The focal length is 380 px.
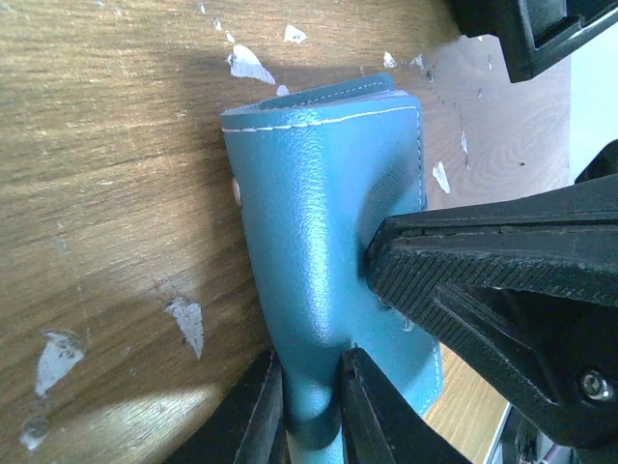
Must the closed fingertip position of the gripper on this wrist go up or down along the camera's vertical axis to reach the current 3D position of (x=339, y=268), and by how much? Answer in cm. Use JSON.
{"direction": "up", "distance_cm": 2.7}

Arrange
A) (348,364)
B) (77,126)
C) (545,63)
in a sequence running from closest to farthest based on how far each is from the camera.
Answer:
1. (77,126)
2. (348,364)
3. (545,63)

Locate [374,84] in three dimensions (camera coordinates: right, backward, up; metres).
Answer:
(0.020, -0.112, 0.045)

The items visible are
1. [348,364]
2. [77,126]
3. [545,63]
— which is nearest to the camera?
[77,126]

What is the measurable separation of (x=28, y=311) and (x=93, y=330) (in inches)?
0.41

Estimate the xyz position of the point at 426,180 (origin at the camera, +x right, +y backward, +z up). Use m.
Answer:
(0.051, -0.162, 0.024)

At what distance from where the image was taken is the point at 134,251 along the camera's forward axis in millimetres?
70

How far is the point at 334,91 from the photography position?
0.320 ft

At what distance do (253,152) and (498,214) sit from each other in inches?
2.31

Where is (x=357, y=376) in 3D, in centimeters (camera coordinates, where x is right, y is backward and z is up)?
(1.0, -7.5, -2.8)

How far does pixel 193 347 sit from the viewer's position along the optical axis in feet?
0.264

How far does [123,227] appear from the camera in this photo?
6.8cm

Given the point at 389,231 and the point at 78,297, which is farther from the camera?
the point at 389,231

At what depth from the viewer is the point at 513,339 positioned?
0.107 m

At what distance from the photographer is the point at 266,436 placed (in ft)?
0.242

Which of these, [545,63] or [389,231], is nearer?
[389,231]

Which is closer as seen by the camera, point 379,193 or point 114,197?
point 114,197

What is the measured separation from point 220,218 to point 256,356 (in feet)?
0.118

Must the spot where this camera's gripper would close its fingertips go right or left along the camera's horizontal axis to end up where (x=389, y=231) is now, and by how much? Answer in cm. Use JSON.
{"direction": "right", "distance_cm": 1.9}

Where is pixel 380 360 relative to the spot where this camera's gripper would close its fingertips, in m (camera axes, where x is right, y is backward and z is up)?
(0.019, -0.009, 0.000)

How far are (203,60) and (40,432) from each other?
0.073m

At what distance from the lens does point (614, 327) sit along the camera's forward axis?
0.090 metres

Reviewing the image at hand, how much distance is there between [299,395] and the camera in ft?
0.280

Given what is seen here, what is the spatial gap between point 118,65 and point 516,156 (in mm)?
283

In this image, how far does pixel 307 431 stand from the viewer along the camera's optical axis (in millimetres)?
88

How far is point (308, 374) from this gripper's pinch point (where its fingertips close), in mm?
12

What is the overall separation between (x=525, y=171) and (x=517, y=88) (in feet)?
0.229
